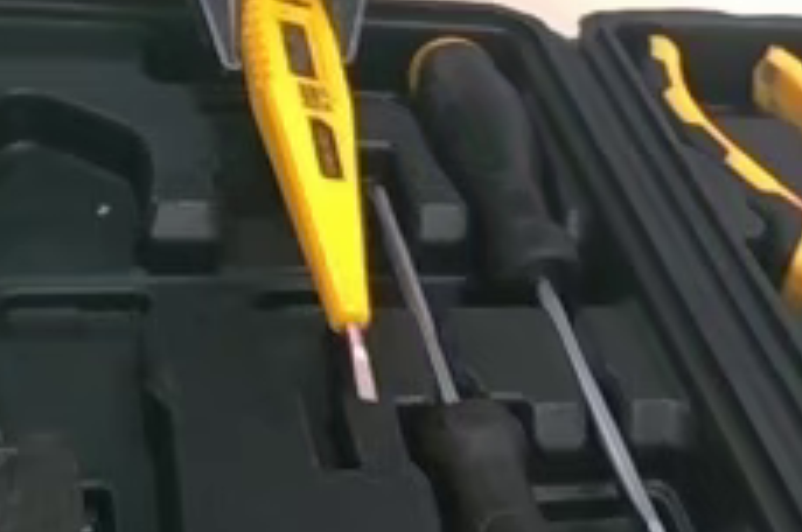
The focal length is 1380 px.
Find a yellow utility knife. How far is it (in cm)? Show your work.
Position in the image: (292, 50)
Opposite edges: (272, 161), (357, 140)
Size in pixels = √((357 - 272)² + (161 - 140)²) = 88 px
Real size ≈ 1.7 cm
Distance = focal length × real size / size in pixels = 1380 × 1.7 / 88 = 26.7 cm
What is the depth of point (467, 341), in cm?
25.2
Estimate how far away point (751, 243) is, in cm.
29.0
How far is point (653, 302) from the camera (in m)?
0.268
